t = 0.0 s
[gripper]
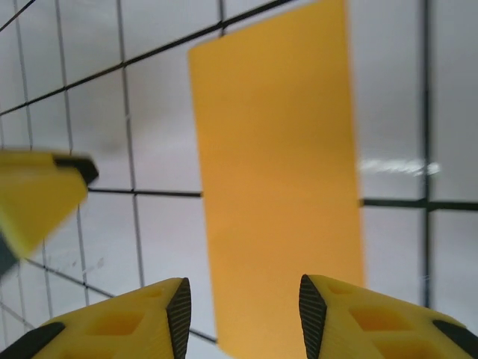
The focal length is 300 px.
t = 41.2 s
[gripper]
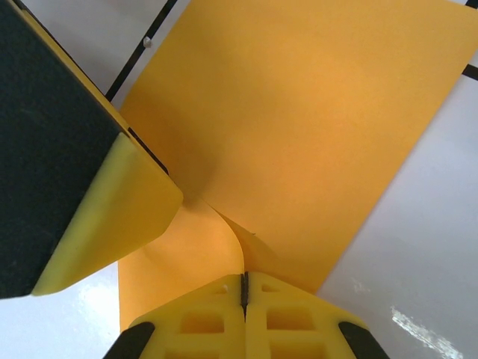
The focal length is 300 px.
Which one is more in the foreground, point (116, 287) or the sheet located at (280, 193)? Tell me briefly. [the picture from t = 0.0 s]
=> Should be the sheet located at (280, 193).
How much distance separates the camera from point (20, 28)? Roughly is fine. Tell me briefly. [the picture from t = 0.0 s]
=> Depth: 0.34 metres.
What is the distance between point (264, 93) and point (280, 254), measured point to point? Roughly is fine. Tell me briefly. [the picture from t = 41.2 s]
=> 0.06 metres or so.
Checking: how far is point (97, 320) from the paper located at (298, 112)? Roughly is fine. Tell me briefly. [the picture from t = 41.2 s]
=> The distance is about 0.10 metres.
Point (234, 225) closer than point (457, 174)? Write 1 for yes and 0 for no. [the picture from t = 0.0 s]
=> 0
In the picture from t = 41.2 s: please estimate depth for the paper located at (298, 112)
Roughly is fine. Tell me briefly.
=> Its depth is about 0.10 metres.
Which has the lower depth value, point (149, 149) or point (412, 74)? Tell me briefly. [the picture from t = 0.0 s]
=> Point (412, 74) sits closer.
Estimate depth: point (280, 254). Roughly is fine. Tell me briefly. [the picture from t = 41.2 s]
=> About 0.10 metres from the camera.
